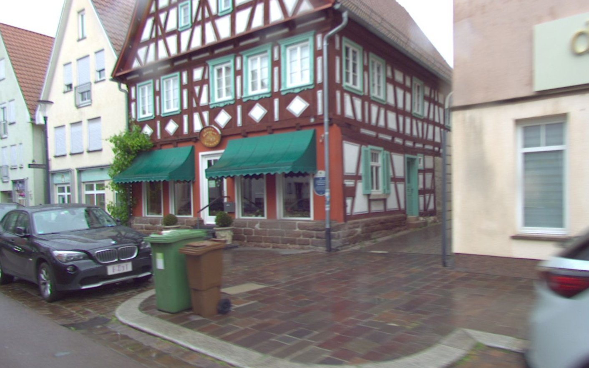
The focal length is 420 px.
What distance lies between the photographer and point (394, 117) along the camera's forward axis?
44.0ft

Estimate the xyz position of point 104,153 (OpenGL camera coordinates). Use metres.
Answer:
(-8.23, 1.27, -18.78)

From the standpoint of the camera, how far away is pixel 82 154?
19.9 meters

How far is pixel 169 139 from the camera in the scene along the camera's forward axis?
14495 millimetres

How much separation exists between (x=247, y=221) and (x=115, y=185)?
235 inches

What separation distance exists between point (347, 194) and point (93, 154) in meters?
13.5

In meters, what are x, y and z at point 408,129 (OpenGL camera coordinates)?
(3.97, 1.84, -14.29)

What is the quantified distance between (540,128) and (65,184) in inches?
831

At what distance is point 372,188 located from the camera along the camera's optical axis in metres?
12.0

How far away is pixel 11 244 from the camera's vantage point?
780cm

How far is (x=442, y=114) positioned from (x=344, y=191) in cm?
874

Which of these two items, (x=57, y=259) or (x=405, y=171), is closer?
(x=57, y=259)

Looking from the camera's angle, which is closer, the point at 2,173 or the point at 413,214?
the point at 413,214

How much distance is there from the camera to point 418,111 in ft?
50.0

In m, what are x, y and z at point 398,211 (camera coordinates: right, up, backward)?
(3.43, -0.88, -13.42)

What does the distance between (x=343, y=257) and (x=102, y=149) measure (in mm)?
13873

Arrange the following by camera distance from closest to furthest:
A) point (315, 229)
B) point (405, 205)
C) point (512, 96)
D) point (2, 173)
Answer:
point (512, 96)
point (315, 229)
point (405, 205)
point (2, 173)

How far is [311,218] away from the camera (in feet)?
36.0

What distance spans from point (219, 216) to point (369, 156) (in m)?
4.58

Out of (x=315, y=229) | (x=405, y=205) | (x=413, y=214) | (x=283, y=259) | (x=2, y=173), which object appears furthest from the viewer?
(x=2, y=173)

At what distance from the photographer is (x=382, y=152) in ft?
41.7

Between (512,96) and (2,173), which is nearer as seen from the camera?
(512,96)

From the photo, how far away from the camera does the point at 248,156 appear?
1170cm
